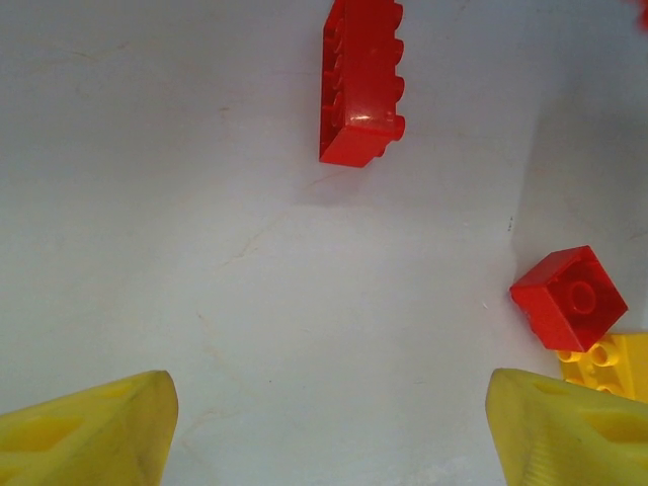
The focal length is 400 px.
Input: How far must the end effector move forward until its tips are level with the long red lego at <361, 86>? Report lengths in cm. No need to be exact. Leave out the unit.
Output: 8
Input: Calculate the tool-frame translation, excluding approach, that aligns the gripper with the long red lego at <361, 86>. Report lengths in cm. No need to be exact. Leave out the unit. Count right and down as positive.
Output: [1, -6]
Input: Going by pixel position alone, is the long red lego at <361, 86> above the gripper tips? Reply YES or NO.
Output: YES
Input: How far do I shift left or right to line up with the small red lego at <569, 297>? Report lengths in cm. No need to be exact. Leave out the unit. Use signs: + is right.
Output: 9
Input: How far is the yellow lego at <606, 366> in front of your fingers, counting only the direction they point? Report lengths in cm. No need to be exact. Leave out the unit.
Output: 5
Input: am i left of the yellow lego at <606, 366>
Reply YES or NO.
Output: YES
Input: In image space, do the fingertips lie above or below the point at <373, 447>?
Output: above
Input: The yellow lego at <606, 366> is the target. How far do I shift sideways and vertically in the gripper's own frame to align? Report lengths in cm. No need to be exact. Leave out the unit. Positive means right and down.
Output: [11, 4]
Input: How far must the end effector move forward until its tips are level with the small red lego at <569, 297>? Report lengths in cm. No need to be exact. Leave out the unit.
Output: 6
